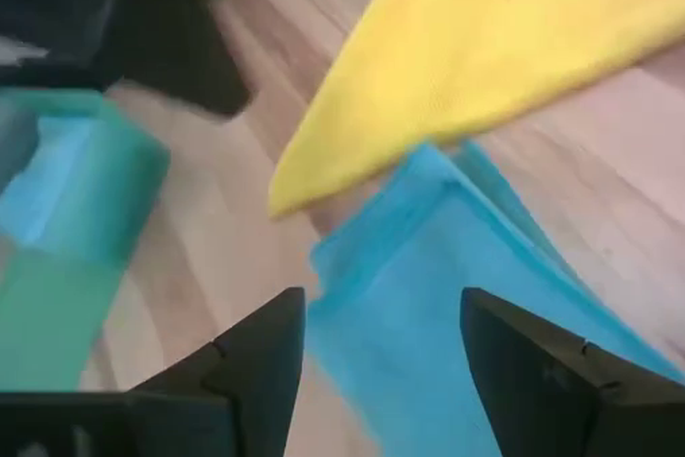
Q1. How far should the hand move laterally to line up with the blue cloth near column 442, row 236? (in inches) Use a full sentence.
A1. The lateral offset of the blue cloth near column 442, row 236 from the gripper fingertips is 1.3 inches right.

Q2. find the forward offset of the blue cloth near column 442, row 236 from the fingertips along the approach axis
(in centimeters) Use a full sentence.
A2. The forward distance from the fingertips along the gripper's pointing direction to the blue cloth near column 442, row 236 is 7.8 centimeters.

